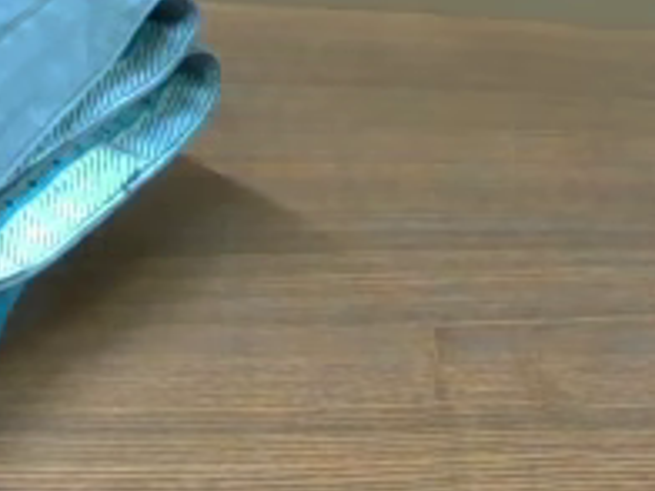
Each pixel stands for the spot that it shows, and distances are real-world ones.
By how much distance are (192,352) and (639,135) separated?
26.4cm

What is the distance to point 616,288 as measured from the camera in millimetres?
422

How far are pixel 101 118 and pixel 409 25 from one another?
280 mm

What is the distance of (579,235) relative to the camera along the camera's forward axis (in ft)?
1.47

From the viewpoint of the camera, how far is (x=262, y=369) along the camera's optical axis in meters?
0.37

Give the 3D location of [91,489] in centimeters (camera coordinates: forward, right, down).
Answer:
(32.5, -6.5, 6.8)

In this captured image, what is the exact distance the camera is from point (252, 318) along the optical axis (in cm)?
39.1

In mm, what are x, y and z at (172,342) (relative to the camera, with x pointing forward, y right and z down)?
(378, -51, 31)

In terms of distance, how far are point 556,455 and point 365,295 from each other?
0.10m

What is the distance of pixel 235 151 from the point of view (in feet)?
1.57

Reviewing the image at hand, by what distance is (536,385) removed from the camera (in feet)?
1.22

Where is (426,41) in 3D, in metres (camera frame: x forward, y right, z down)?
(0.587, 0.055, -0.112)

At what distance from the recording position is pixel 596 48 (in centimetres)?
60.4

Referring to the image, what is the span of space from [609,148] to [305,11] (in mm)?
195

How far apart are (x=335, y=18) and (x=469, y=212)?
19.3 centimetres

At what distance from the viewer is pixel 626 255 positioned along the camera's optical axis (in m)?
0.44

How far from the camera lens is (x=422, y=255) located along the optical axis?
42.8 centimetres

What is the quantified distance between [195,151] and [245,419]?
6.30 inches
